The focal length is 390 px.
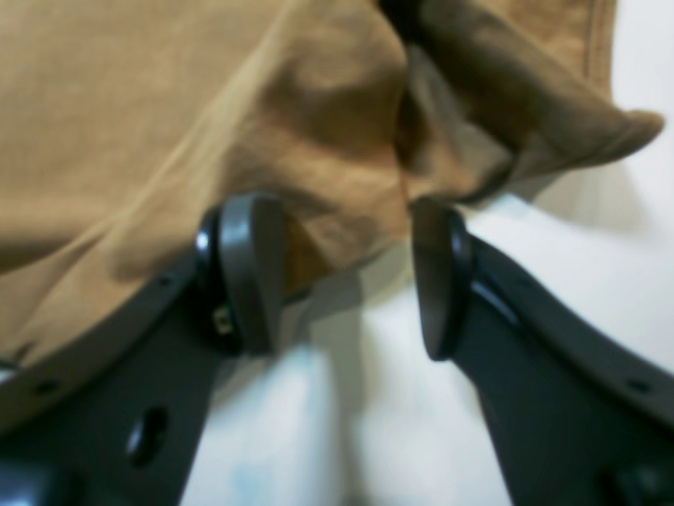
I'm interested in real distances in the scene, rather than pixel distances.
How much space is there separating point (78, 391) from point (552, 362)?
0.071m

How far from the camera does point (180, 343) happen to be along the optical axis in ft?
0.259

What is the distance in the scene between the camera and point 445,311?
0.088 meters

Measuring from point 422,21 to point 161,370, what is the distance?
130mm

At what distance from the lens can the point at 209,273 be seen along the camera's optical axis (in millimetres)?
84

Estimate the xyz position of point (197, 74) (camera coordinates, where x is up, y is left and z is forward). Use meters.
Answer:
(0.063, 0.049, 0.136)

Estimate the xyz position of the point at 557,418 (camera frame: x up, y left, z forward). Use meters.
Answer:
(-0.026, -0.035, 0.060)

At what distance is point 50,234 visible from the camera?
0.436 feet

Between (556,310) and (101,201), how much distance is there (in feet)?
0.467

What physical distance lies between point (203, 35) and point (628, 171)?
0.172 meters

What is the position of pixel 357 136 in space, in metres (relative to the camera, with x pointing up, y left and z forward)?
(0.039, -0.007, 0.129)

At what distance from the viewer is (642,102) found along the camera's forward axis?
0.153 metres

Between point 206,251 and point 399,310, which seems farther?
point 399,310

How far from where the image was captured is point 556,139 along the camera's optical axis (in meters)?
0.126

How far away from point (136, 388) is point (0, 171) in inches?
4.58

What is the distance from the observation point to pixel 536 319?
0.066 m

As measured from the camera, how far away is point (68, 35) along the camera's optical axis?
137mm

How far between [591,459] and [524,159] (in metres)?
0.103

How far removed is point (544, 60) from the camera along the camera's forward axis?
4.60 inches

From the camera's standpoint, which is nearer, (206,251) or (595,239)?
(206,251)

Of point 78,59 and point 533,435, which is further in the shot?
point 78,59
